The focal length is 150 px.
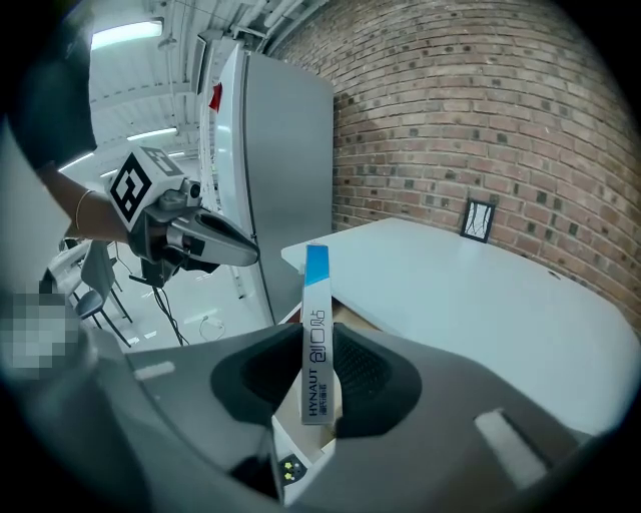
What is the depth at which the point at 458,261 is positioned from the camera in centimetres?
29.9

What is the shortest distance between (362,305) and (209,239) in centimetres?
20.1

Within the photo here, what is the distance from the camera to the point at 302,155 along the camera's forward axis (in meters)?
0.663

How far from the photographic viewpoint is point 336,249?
0.362 m

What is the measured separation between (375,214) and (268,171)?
0.572 m

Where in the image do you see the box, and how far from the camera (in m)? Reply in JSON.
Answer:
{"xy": [314, 285], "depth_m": 0.124}

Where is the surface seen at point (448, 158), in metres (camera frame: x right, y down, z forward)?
(0.510, -0.370, 0.437)

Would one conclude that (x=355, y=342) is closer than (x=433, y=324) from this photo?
Yes

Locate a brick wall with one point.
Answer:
[482, 120]

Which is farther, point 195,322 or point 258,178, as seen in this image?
point 195,322

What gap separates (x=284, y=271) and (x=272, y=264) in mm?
95

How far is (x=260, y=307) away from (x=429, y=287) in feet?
2.710

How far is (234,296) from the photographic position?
1.185 m

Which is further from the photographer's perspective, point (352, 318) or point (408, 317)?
point (352, 318)

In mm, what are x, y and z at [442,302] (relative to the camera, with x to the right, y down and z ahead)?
(186, 77, 187)

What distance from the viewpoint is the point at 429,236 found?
45.7 centimetres

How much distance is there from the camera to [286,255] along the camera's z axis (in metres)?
0.340

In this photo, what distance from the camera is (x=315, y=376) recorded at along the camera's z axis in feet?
0.308

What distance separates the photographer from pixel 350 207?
894 mm
